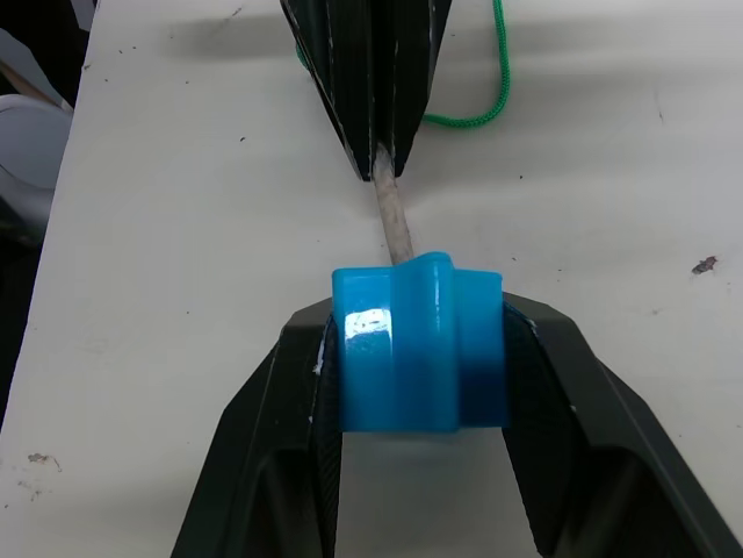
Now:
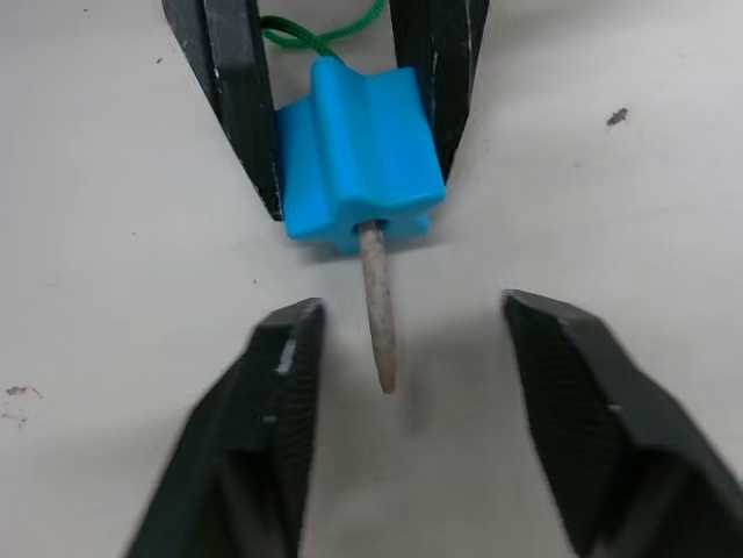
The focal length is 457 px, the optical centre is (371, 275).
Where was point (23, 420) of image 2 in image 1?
[37, 492]
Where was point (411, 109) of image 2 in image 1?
moved
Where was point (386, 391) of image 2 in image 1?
moved
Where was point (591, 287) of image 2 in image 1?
hidden
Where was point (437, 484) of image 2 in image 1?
out of view
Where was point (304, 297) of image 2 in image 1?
moved
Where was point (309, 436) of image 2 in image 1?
on the gripper
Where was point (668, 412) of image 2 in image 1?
on the gripper
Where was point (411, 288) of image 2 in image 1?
hidden
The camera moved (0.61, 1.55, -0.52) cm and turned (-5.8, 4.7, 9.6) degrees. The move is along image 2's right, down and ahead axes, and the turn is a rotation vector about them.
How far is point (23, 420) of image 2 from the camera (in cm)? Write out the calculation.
In image 1: (37, 492)
Lens distortion: small
Corrected for the turn = (37, 492) rotated by (5.8, -4.7, -9.6) degrees = (33, 504)
Shift in y = 504 − 420 = 84 px
Pixels from centre = 504 − 275 = 229 px
Depth = (focal length × move down − pixels from centre × move ahead) ÷ shift = (457 × 1.55 − 229 × (-0.52)) ÷ 84 = (708.35 − (-119.08)) ÷ 84 = 827.43 ÷ 84 = 9.9 cm
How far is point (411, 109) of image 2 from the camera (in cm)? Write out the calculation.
In image 1: it moved, so can't triangulate
Depth by eye ≈ 9.3 cm
